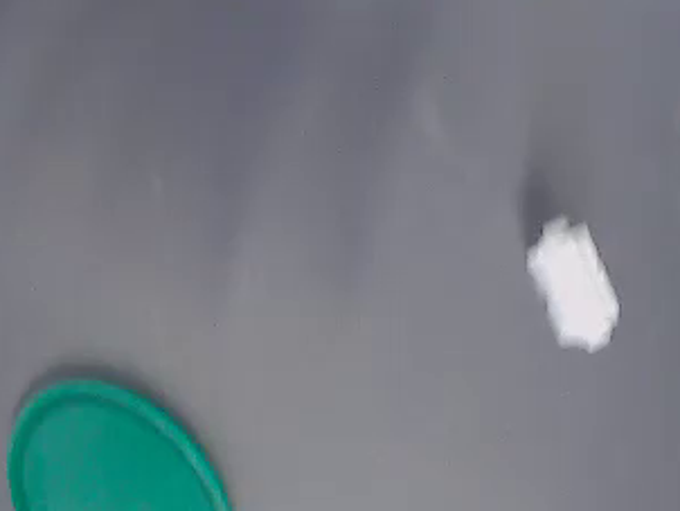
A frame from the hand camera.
Checking: how far is the point at (546, 43) from my camera right now (millimetres)? Answer: 177 mm.
If you stretched a string from the point at (480, 142) straight to the point at (532, 323), how long would it be (millimetres)? Answer: 52 mm.
The point at (480, 142) closer than 90 mm to the lens? Answer: No.
Along the viewing direction, how far away is the point at (532, 323) (millimetres)? Answer: 166 mm.
Please tell me the depth of the point at (359, 478) as seen from the camera. Report lengths in millimetres. Answer: 163 mm.
